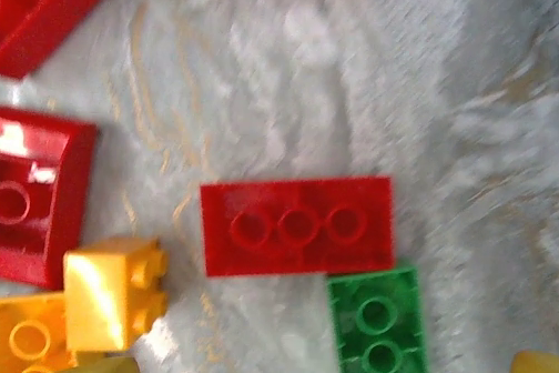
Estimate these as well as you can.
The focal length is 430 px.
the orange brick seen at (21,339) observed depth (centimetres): 14.7
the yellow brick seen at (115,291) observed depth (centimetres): 13.5
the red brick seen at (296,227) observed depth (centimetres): 14.9
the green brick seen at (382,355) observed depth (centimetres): 16.0
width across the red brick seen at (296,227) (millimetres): 32
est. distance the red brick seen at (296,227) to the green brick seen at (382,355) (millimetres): 58
